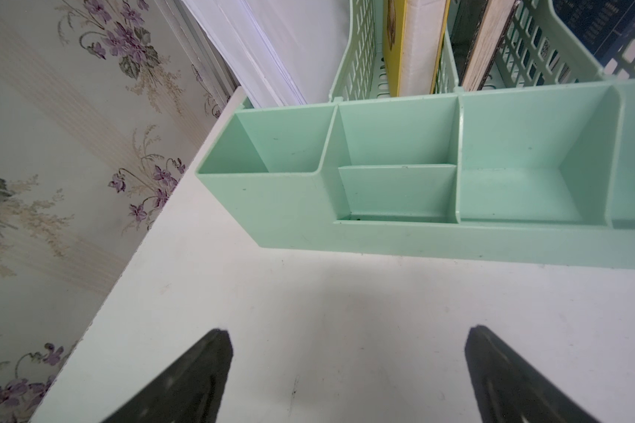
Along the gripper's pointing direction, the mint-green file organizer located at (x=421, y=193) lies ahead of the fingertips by 9.6 centimeters.
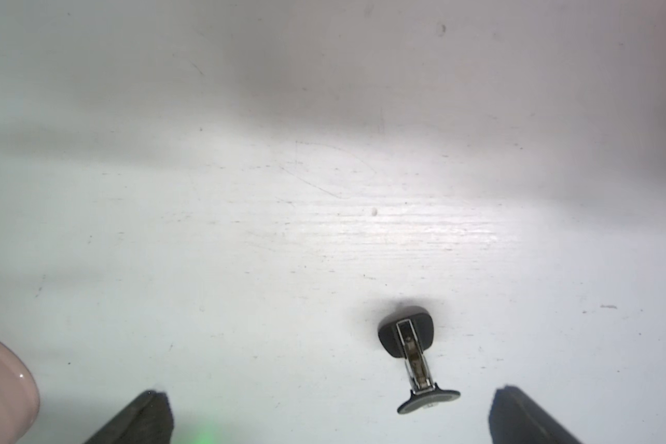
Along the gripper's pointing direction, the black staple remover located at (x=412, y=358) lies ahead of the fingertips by 7.2 centimeters.
